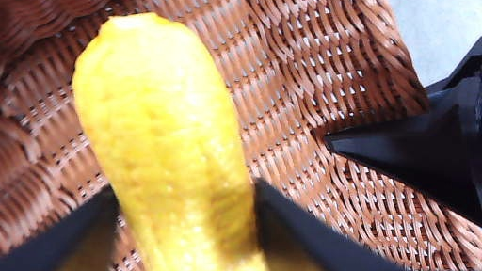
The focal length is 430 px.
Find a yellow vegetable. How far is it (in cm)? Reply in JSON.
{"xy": [156, 110], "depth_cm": 12.1}
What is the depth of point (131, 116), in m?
0.122
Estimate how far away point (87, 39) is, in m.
0.244
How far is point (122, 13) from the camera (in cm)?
23.5
